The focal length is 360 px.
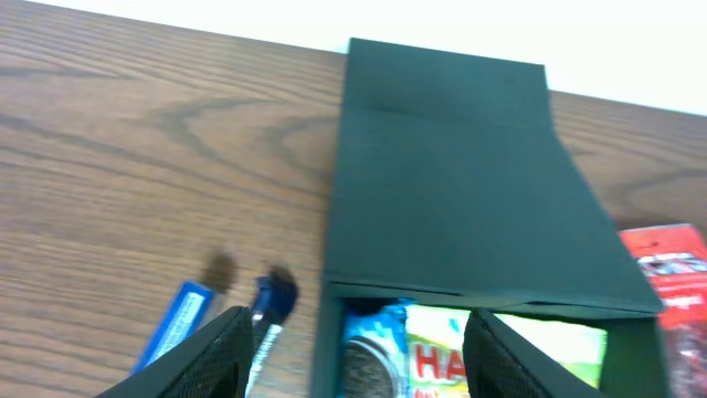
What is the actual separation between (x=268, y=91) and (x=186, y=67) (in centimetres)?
7.8

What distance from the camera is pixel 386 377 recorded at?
0.694 ft

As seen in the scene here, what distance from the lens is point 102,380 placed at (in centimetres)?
23.6

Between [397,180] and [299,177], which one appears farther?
[299,177]

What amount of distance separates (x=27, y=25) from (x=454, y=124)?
1.293 feet

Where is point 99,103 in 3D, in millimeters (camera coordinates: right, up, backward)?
(-219, 82, -302)

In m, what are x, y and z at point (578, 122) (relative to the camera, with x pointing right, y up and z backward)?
(0.215, 0.075, -0.345)

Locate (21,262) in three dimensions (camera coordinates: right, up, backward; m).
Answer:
(-0.241, -0.045, -0.255)

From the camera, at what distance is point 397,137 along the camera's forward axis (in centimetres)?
29.3

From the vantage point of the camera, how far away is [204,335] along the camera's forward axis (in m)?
0.07

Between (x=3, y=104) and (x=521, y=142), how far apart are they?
43.7 centimetres

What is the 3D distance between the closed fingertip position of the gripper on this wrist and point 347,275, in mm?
99

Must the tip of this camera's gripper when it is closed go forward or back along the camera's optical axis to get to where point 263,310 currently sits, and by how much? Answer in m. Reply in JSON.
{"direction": "forward", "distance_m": 0.136}

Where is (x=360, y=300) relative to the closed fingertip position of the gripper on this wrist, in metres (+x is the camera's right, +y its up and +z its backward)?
(0.004, -0.029, -0.131)

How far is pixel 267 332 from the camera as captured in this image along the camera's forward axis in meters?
0.23

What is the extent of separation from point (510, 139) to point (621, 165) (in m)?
0.12

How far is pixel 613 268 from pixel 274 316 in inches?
8.57

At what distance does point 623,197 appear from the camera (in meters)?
0.32

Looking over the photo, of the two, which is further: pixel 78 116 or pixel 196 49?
pixel 196 49

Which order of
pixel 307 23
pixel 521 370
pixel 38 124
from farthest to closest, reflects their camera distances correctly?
1. pixel 307 23
2. pixel 38 124
3. pixel 521 370

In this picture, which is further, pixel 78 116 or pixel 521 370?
pixel 78 116

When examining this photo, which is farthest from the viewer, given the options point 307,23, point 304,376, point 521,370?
point 307,23

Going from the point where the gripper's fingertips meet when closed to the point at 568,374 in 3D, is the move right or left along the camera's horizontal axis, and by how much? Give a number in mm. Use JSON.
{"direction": "right", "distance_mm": 37}

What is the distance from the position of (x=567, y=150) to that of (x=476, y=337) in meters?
0.31

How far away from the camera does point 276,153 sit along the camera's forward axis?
0.992ft

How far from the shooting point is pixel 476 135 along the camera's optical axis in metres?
0.31

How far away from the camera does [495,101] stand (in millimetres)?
338
